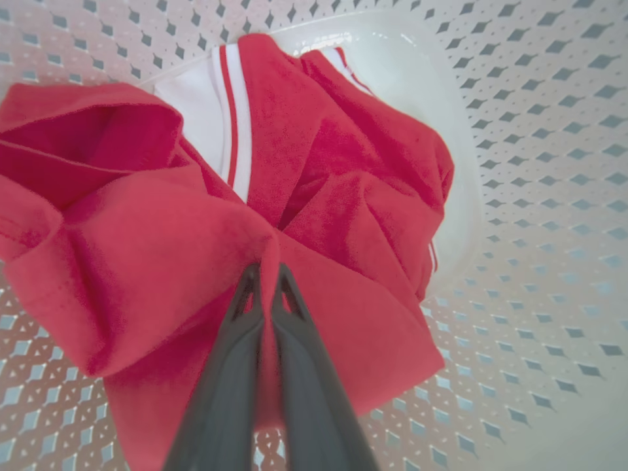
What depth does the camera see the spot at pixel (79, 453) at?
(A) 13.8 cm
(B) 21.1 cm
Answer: A
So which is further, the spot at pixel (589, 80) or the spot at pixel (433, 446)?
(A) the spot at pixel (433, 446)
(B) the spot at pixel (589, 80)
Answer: A
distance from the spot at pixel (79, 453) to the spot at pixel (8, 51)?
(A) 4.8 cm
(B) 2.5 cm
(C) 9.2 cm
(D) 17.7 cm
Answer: D
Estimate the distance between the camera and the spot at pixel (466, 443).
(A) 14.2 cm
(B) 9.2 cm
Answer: A
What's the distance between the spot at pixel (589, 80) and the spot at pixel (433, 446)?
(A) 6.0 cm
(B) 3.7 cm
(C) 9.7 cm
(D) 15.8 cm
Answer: D
